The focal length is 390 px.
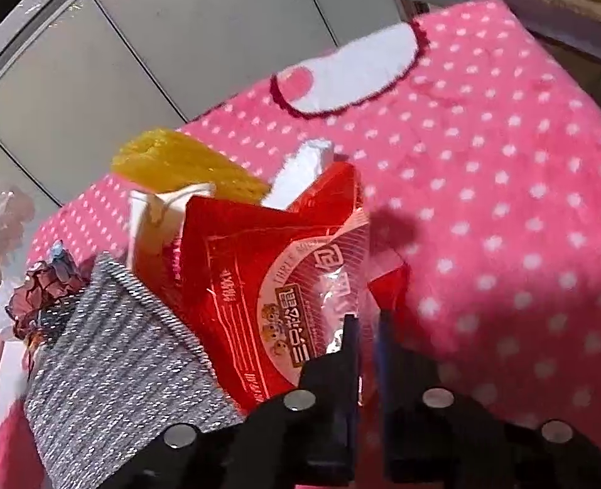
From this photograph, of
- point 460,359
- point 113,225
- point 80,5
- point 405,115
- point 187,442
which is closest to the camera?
point 187,442

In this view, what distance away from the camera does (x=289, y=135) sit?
24.6cm

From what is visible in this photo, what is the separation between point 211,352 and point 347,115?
16.3cm

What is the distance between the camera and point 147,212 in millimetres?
156

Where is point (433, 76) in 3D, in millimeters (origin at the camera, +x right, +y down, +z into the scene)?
(79, -103, 211)

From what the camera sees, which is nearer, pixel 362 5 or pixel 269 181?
pixel 269 181

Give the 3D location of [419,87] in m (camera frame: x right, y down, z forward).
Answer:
(0.070, -0.095, 0.211)

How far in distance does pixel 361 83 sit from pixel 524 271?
0.167m

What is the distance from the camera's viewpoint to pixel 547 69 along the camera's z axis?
0.163m

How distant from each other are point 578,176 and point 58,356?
0.766 feet

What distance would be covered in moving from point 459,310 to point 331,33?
0.851 meters

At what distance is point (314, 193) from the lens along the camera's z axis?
13.6cm

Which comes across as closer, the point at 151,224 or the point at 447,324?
the point at 447,324

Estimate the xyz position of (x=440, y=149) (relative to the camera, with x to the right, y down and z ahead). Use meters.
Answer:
(0.068, -0.047, 0.178)

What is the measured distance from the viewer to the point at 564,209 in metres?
0.127

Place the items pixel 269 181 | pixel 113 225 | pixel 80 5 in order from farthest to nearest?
1. pixel 80 5
2. pixel 113 225
3. pixel 269 181

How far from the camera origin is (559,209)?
12.8 centimetres

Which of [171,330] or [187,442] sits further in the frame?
[171,330]

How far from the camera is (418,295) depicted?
14.3 centimetres

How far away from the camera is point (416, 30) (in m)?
0.236

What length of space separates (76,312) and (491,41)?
10.57 inches

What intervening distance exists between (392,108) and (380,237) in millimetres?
91

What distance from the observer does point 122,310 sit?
0.456 feet
